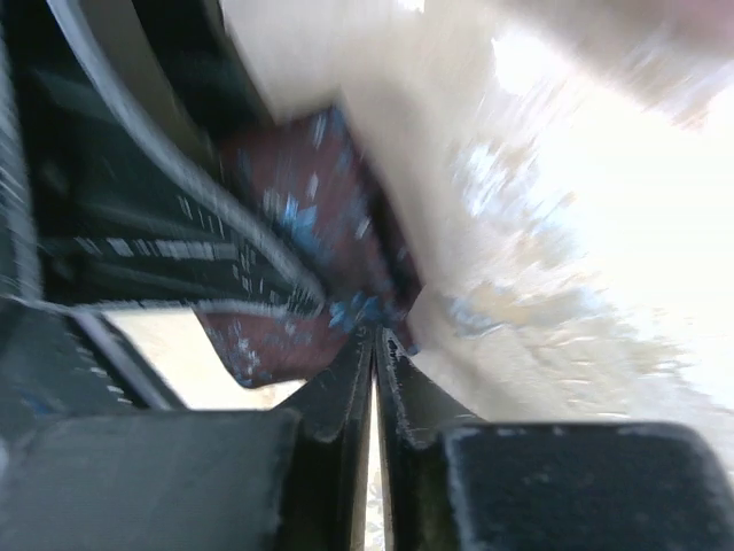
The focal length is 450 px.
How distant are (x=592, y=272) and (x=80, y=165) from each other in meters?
0.153

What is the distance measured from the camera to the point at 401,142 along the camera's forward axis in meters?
0.172

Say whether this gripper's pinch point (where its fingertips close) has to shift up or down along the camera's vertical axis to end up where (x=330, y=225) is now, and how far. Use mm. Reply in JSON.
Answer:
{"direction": "up", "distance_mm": 34}

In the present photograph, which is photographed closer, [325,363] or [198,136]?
[198,136]

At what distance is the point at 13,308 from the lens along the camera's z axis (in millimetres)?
272

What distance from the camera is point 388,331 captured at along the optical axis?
0.140 metres

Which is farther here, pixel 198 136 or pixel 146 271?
pixel 146 271

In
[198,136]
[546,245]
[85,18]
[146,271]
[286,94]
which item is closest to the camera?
[85,18]

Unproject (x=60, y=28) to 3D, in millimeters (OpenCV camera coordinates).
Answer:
(-59, -47, 83)

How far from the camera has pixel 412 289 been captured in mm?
169

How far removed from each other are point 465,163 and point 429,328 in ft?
0.211

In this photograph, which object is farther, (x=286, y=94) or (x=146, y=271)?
(x=286, y=94)

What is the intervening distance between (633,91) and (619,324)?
2.98 inches

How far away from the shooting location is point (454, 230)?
170 mm

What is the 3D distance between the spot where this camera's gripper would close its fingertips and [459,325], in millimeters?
42

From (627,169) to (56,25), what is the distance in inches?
6.10

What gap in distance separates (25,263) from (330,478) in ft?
0.328

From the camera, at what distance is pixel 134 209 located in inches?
4.51

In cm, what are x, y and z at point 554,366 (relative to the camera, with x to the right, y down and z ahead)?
(6.5, 3.1, 16.3)

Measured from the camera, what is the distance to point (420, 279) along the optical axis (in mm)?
176

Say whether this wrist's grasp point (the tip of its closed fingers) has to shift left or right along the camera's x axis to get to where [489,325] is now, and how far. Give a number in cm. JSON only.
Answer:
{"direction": "right", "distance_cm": 4.4}

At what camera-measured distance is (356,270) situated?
0.451 feet

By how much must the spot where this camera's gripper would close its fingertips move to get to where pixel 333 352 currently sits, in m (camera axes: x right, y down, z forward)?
(-0.014, 0.007, 0.010)

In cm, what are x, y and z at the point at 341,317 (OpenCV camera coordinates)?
(-1.2, 1.2, 15.1)

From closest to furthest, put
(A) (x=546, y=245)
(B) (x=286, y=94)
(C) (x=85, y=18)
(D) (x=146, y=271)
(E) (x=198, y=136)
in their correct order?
(C) (x=85, y=18)
(E) (x=198, y=136)
(D) (x=146, y=271)
(A) (x=546, y=245)
(B) (x=286, y=94)

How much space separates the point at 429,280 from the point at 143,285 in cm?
9.9

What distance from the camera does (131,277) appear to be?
0.128 metres
